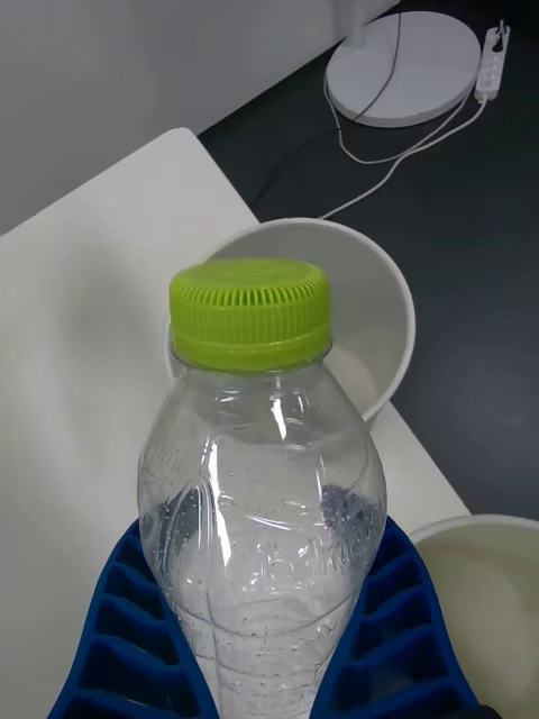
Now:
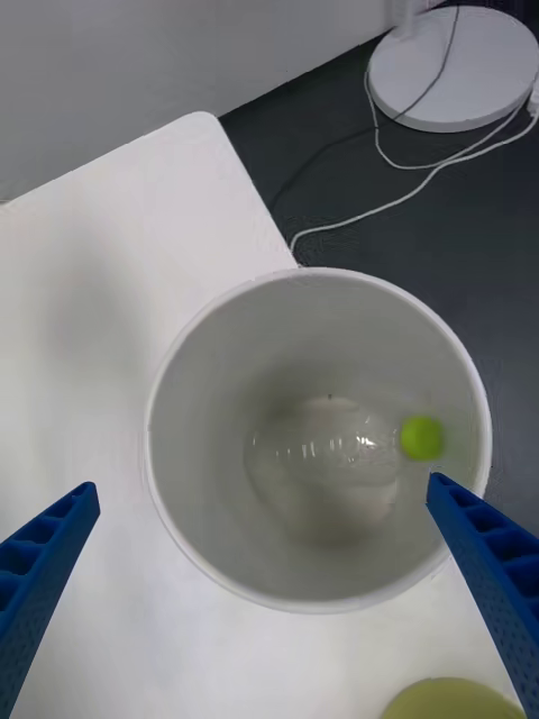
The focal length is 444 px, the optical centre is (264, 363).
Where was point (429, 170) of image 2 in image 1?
[392, 161]
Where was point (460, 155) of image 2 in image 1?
[419, 145]
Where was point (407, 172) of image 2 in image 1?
[372, 166]
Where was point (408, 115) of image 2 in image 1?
[366, 114]
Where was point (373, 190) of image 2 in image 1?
[343, 186]
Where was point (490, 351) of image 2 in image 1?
[467, 317]
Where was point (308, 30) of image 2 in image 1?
[266, 50]
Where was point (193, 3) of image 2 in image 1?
[159, 38]
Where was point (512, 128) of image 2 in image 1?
[462, 116]
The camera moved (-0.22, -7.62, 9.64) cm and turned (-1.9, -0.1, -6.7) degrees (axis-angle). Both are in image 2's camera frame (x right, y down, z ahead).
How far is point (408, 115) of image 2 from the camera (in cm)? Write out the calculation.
In image 1: (366, 114)
Lens distortion: small
Corrected for the turn = (366, 114) rotated by (1.9, 0.1, 6.7) degrees = (399, 108)
Shift in x = 399 - 408 = -9 px, too small to triangulate
Estimated depth ~ 154.7 cm
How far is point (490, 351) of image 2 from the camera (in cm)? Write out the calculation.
In image 1: (467, 317)
Lens distortion: small
Corrected for the turn = (467, 317) rotated by (1.9, 0.1, 6.7) degrees = (473, 326)
Shift in y = 326 - 351 = -25 px
Pixels from centre = 326 - 363 = -37 px
Depth = (focal length * move down - pixels from centre * move ahead) / shift = (444 * (-7.62) - (-37) * 9.64) / (-25) = (-3383.28 - (-356.68)) / (-25) = -3026.6 / (-25) = 121.1 cm
